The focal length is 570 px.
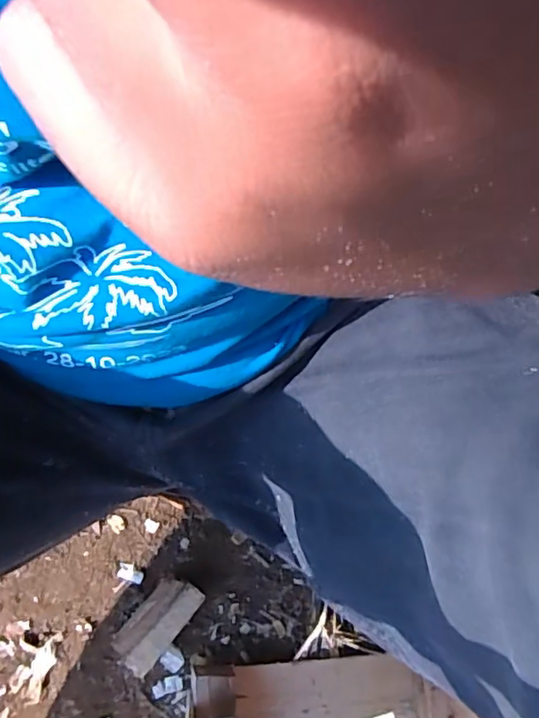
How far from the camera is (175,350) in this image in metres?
0.279

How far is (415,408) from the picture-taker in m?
0.295

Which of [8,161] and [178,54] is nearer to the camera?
[178,54]

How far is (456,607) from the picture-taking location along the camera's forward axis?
0.267m

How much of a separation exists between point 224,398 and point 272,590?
0.986ft

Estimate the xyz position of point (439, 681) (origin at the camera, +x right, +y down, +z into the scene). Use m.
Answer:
(0.097, 0.185, 0.317)

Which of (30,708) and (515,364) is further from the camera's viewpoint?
(30,708)

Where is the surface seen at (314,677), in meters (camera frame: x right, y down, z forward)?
(0.042, 0.295, 0.511)

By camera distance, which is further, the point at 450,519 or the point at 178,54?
the point at 450,519

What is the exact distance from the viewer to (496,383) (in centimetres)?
28.4

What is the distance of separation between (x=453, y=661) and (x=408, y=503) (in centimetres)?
8.9

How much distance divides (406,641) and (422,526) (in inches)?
3.76

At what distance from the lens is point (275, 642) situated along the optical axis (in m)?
0.531

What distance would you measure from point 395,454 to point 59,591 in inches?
14.92

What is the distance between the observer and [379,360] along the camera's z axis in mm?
317

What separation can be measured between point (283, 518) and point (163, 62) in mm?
342

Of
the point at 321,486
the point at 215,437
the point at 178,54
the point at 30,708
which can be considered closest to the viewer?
the point at 178,54

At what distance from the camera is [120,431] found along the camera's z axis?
1.100 ft

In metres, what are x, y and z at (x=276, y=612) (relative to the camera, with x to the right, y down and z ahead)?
(0.007, 0.247, 0.540)

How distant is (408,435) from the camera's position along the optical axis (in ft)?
0.955

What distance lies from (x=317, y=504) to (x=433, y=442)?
9.2 centimetres

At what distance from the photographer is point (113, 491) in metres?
0.389

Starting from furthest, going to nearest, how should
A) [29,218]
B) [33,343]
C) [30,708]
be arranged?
[30,708]
[33,343]
[29,218]
